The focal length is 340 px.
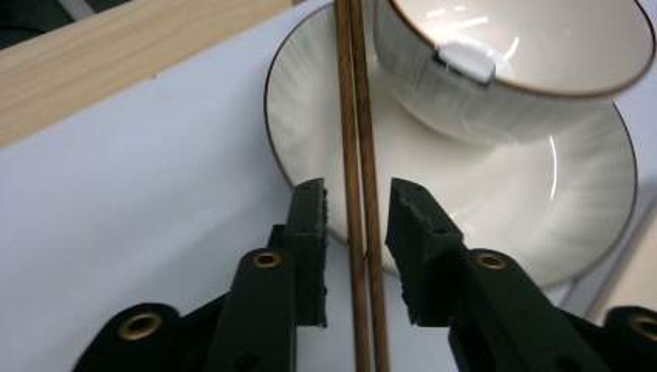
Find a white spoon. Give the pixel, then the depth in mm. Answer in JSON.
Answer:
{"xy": [465, 62], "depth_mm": 90}

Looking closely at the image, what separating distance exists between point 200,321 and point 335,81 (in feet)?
0.521

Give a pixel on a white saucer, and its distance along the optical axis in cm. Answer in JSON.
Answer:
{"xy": [310, 117], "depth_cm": 17.8}

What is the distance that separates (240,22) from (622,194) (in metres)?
0.252

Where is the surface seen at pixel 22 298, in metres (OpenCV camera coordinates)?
(-0.124, 0.045, 0.136)

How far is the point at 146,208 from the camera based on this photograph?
15.7 cm

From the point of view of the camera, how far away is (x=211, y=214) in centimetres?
15.9

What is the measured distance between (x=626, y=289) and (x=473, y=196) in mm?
83

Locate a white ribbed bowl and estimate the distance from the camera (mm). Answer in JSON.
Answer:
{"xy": [535, 47], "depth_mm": 171}

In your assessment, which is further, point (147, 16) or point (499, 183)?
point (147, 16)

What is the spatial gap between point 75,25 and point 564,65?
0.302m

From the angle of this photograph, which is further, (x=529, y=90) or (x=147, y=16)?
(x=147, y=16)

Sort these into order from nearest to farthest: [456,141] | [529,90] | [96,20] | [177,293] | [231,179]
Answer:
[529,90]
[177,293]
[231,179]
[456,141]
[96,20]

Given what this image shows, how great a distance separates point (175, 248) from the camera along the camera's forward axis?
5.92 inches

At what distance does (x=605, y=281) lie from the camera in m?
0.161

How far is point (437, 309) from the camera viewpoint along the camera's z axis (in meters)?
0.073

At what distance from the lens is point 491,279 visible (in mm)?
61

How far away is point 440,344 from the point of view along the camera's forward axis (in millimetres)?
144

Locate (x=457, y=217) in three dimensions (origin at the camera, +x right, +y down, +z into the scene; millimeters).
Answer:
(65, 16, 169)

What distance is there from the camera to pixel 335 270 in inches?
6.04
